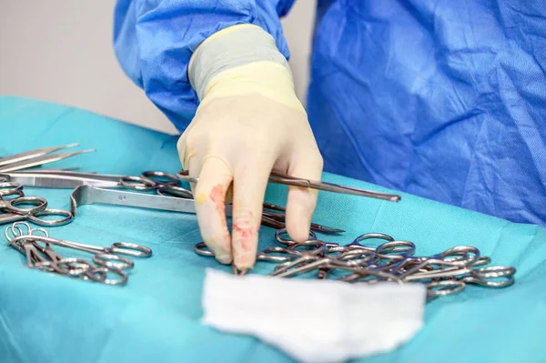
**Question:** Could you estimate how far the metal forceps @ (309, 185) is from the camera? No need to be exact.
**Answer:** 63 cm

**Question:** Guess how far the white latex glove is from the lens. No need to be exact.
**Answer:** 64 cm

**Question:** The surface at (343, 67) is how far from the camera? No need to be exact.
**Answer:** 85 cm

